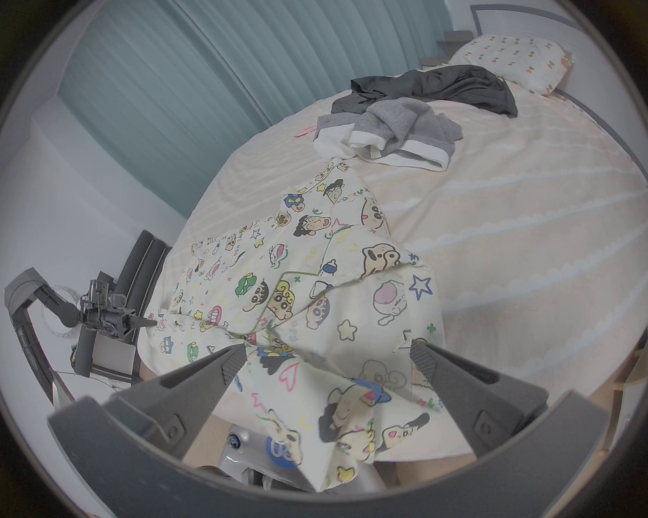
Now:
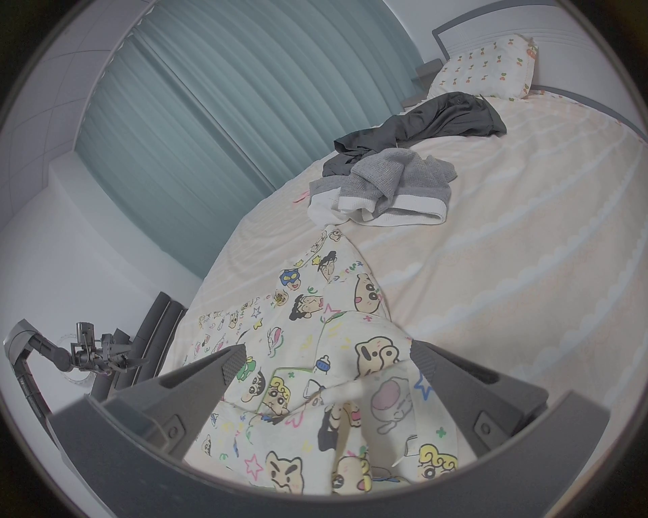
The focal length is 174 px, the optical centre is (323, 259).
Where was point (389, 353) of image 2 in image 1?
[392, 256]
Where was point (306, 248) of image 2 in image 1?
[310, 177]
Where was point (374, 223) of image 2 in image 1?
[380, 161]
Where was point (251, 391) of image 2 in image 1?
[254, 300]
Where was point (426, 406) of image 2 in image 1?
[418, 305]
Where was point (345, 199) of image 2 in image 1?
[358, 133]
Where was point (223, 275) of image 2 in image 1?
[215, 206]
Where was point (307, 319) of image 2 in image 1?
[312, 236]
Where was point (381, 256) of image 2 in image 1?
[385, 188]
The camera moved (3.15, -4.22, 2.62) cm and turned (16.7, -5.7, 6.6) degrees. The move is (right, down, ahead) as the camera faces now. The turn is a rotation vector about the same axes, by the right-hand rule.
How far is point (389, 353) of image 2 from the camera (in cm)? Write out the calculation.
In image 1: (392, 256)
Lens distortion: too large to triangulate
Depth by eye ≈ 12.9 cm
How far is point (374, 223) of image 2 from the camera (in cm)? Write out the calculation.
In image 1: (380, 161)
Lens distortion: too large to triangulate
Depth by eye ≈ 29.2 cm
